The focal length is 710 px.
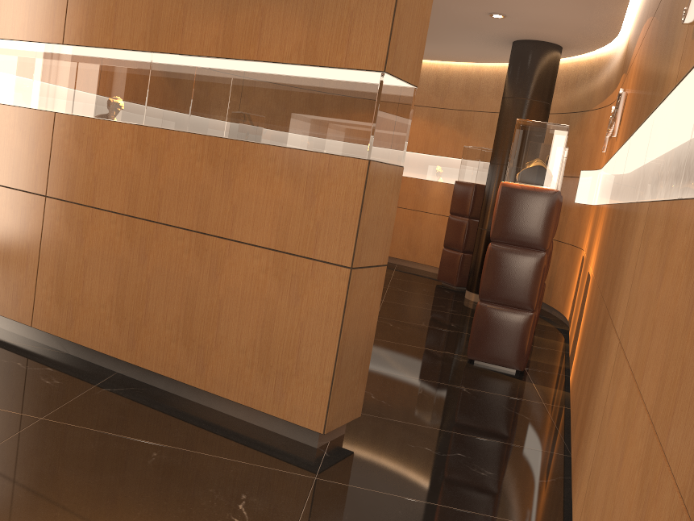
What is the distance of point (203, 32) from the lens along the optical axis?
3.74 metres

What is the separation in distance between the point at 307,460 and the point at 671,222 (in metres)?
2.09

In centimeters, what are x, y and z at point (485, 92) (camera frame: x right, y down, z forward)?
(211, -256, 1095)

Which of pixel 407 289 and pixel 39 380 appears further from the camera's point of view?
pixel 407 289

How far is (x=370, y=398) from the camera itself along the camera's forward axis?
14.9 feet

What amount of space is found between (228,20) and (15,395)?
2.20 metres

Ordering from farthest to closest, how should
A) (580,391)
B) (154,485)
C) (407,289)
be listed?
1. (407,289)
2. (580,391)
3. (154,485)

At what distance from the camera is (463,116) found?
11.2 metres

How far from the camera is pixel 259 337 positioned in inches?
143

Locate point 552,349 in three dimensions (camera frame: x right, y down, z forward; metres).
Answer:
(2.00, 0.87, 7.02)

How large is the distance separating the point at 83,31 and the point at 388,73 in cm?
199

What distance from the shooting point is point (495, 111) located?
10.8 metres

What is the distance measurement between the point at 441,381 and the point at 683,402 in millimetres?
3902

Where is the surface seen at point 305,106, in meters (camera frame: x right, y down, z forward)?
(-0.20, -0.75, 3.48)

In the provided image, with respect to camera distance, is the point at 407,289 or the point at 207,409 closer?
the point at 207,409

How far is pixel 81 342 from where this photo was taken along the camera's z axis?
4242mm

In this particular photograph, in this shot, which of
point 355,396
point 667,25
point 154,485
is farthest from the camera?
point 355,396

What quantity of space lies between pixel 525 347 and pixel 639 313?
11.8 feet

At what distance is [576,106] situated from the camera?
9340 millimetres

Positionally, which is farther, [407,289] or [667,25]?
[407,289]

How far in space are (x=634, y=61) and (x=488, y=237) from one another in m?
3.82

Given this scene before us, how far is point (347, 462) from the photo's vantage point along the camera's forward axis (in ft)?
11.4

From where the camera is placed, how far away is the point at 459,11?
797 centimetres
